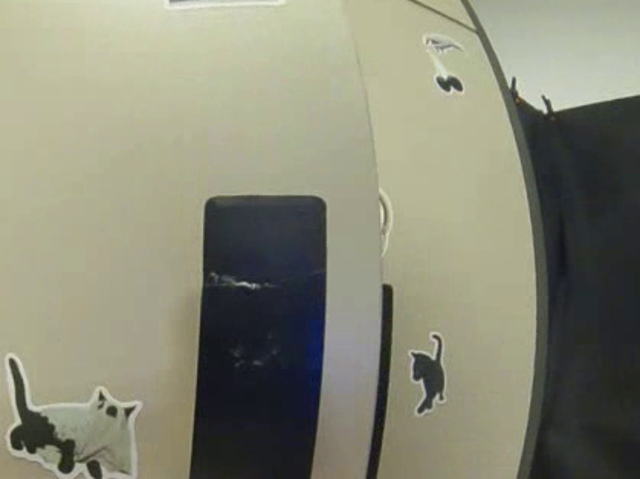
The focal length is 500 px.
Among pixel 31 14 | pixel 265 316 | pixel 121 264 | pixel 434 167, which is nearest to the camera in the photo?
pixel 265 316

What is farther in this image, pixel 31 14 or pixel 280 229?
pixel 31 14

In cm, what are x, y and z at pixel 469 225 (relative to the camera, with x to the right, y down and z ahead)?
(11.5, -1.7, 36.1)

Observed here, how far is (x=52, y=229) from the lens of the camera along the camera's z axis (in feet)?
0.439

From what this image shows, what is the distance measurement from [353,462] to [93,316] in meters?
0.091

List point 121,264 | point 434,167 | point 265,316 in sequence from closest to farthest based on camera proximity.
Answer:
point 265,316, point 121,264, point 434,167

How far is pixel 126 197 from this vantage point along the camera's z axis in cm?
14.1

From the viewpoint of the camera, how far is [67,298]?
0.129 metres

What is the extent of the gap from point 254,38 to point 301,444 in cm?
15.1

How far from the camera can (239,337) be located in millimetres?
110

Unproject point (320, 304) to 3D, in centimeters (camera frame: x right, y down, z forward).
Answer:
(0.0, 1.7, 11.5)

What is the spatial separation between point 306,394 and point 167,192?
0.079 meters

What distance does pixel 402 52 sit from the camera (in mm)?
382

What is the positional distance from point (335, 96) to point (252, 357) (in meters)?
0.103

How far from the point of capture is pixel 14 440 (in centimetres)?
11.3

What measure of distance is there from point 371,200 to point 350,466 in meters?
0.088

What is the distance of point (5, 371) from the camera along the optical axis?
11.9 centimetres

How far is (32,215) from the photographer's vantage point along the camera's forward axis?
13.4cm

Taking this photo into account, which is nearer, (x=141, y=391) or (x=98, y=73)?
(x=141, y=391)

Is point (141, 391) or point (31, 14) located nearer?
point (141, 391)

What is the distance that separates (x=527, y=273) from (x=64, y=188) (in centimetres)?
35.8

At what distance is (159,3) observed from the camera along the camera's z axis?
6.59 inches

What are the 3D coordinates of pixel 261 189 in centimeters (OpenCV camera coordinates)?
(-1.7, -1.7, 14.7)
